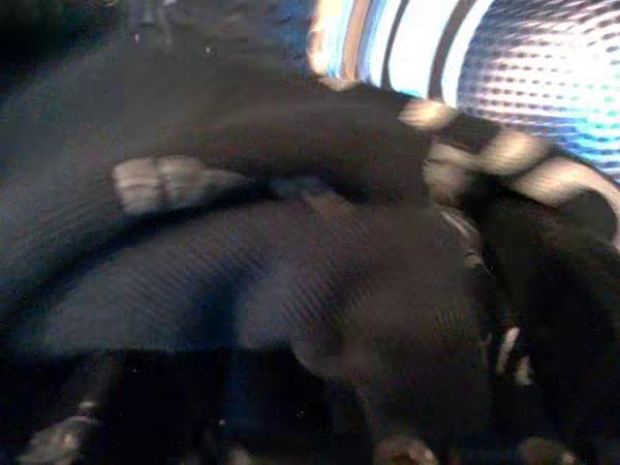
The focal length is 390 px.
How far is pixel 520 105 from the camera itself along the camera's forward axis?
1.412 ft

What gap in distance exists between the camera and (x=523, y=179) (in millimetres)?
76

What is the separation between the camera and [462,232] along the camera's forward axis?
73 millimetres

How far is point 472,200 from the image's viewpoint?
0.08 meters

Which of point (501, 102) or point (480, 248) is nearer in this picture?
point (480, 248)

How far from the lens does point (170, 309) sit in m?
0.06

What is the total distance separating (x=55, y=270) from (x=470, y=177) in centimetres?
7.3

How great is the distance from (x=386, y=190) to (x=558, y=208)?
0.04m

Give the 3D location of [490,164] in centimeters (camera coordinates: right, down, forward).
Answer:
(3.5, -1.2, 7.6)

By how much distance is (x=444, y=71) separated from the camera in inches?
17.24

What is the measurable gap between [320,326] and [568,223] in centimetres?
4.8

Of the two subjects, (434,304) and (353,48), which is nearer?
(434,304)

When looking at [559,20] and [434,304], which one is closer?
[434,304]

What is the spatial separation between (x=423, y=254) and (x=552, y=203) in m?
0.03

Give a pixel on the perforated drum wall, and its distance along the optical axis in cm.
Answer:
[543, 87], 41.7 cm

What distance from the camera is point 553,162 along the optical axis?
0.08 metres

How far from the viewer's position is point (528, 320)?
6.5 cm

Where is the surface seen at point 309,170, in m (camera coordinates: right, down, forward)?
(0.000, -0.009, 0.060)
